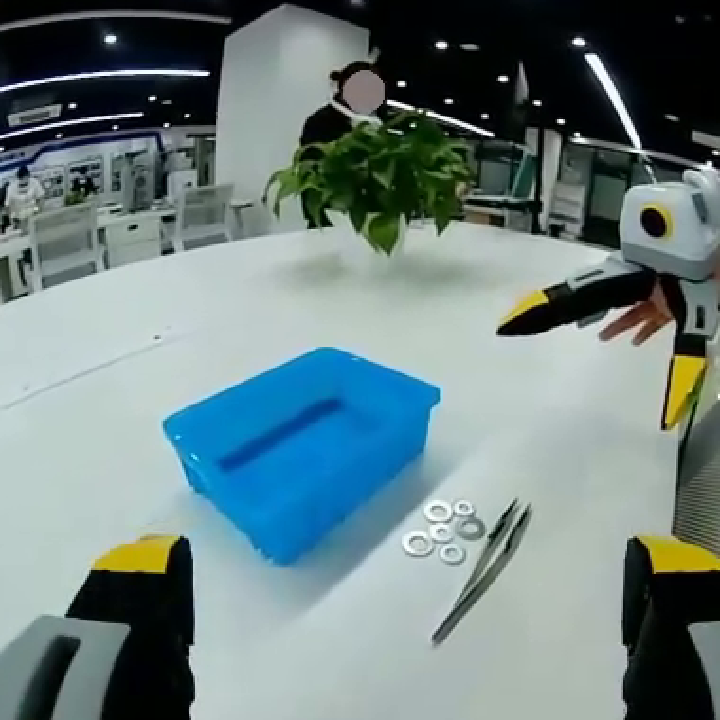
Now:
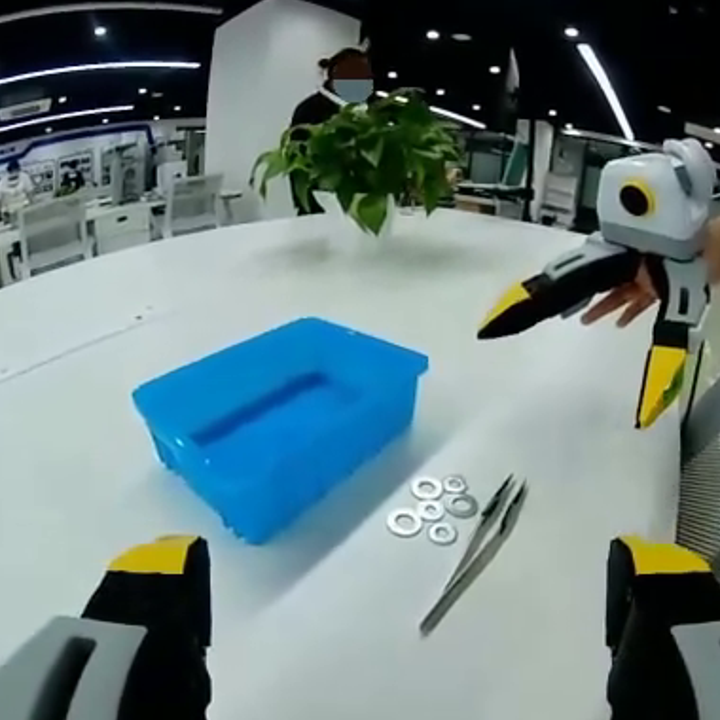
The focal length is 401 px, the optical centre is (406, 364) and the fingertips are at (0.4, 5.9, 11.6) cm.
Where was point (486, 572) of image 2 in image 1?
[492, 589]
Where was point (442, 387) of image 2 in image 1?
[453, 416]
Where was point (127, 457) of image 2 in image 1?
[152, 479]
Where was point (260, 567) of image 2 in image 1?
[285, 586]
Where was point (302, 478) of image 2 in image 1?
[323, 502]
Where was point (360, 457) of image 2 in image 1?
[377, 483]
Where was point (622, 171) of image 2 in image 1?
[642, 195]
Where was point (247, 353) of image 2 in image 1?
[270, 383]
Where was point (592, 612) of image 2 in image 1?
[599, 625]
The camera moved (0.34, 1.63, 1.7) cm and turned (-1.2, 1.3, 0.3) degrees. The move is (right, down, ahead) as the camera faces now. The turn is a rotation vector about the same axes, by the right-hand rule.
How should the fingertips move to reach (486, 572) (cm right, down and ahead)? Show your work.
In image 1: (492, 589)
Lens distortion: too large to triangulate
Estimated depth ≈ 18.1 cm
Right of the camera ≈ 4.1 cm
Down from the camera ≈ 10.6 cm
From the fingertips = (right, down, depth) − fingertips = (4.1, 10.6, 18.1) − (0.4, 5.9, 11.6) = (3.7, 4.7, 6.5) cm
Would closing now pinch that exact spot? no
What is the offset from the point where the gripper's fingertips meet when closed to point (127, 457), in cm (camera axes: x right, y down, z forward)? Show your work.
In image 1: (152, 479)
Lens distortion: too large to triangulate
Estimated depth ≈ 22.2 cm
Right of the camera ≈ -19.1 cm
Down from the camera ≈ 6.4 cm
From the fingertips = (right, down, depth) − fingertips = (-19.1, 6.4, 22.2) − (0.4, 5.9, 11.6) = (-19.5, 0.5, 10.6) cm
Would closing now pinch that exact spot? no
